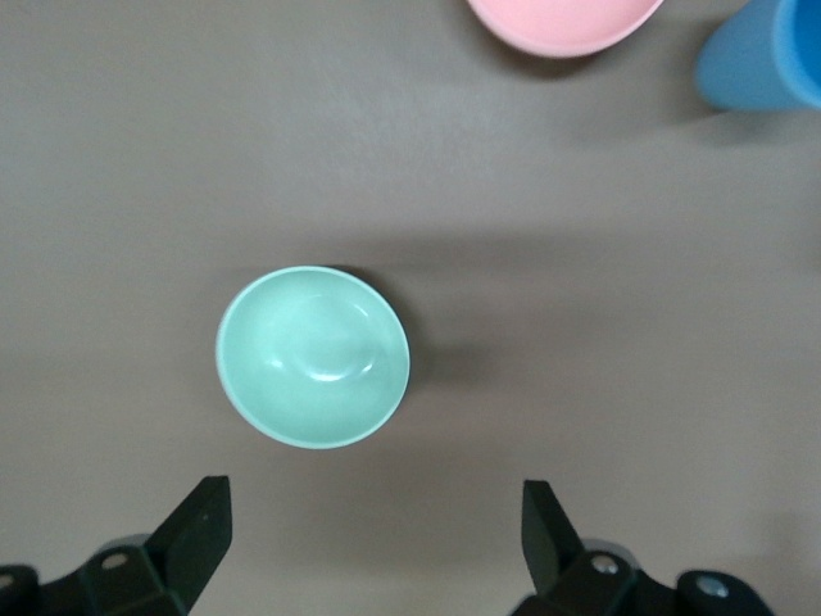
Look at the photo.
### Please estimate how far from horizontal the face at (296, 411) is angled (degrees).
59

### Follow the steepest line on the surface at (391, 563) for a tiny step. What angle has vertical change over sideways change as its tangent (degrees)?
0

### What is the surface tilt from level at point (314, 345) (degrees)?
6

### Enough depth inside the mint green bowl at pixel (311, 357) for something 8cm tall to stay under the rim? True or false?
False.

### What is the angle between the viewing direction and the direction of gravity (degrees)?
15

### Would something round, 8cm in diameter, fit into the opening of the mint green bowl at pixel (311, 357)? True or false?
True.

